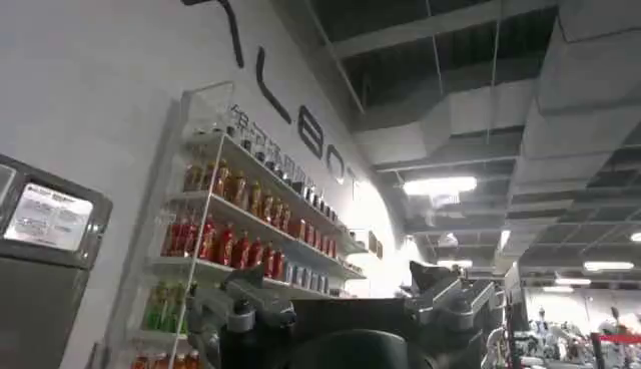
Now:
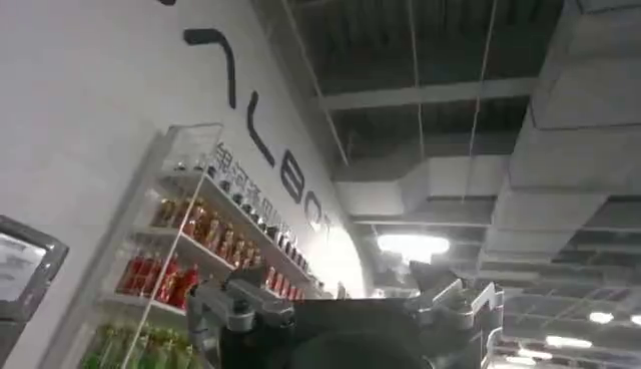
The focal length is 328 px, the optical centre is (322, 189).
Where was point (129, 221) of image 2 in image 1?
[161, 189]
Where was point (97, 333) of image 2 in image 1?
[152, 293]
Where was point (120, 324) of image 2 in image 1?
[171, 283]
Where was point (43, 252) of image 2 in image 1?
[90, 205]
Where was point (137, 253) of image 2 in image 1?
[174, 218]
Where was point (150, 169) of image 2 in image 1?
[172, 137]
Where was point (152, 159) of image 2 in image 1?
[172, 128]
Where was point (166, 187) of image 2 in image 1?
[190, 152]
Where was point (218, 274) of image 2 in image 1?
[252, 230]
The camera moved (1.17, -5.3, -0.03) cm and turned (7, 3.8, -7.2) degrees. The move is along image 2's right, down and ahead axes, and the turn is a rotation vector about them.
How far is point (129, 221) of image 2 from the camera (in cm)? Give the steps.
In image 1: (161, 189)
Lens distortion: small
With the camera's turn undone = (161, 189) rotated by (-7, -3.8, 7.2) degrees = (131, 207)
Parallax in y = 207 − 221 = -14 px
Pixels from centre = 207 − 189 = 18 px
Depth = (focal length × move down − pixels from centre × move ahead) ÷ parallax = (328 × (-5.3) − 18 × (-0.03)) ÷ (-14) = (-1738.4 − (-0.54)) ÷ (-14) = -1737.86 ÷ (-14) = 124.1 cm
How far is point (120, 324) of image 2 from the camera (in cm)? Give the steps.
In image 1: (171, 283)
Lens distortion: small
With the camera's turn undone = (171, 283) rotated by (-7, -3.8, 7.2) degrees = (123, 309)
Parallax in y = 309 − 324 = -15 px
Pixels from centre = 309 − 189 = 120 px
Depth = (focal length × move down − pixels from centre × move ahead) ÷ parallax = (328 × (-5.3) − 120 × (-0.03)) ÷ (-15) = (-1738.4 − (-3.6)) ÷ (-15) = -1734.8 ÷ (-15) = 115.7 cm
